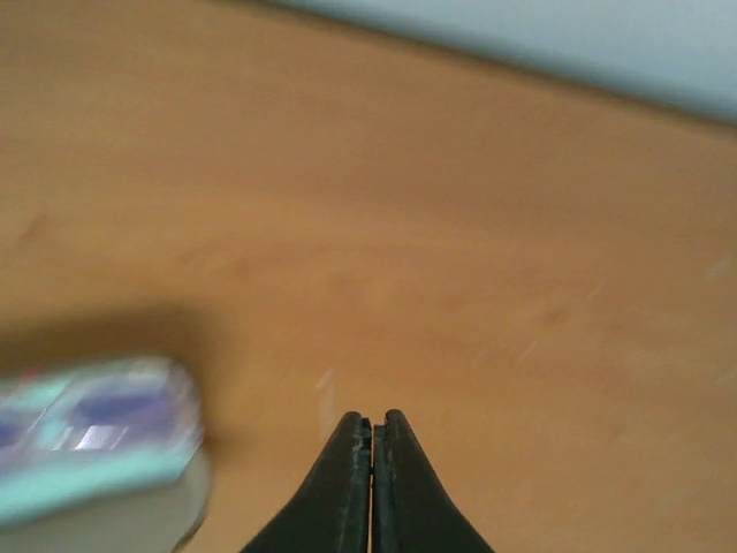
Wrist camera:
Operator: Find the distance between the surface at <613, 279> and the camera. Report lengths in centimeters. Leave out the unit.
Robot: 32.3
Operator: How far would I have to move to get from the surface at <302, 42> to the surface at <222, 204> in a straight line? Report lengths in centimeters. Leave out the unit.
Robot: 13.9
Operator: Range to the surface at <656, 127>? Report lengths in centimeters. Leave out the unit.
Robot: 36.3
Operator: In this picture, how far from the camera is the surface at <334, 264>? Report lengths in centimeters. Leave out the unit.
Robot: 29.4
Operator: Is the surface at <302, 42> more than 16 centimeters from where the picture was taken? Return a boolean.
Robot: True
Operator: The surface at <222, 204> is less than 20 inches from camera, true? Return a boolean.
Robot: True
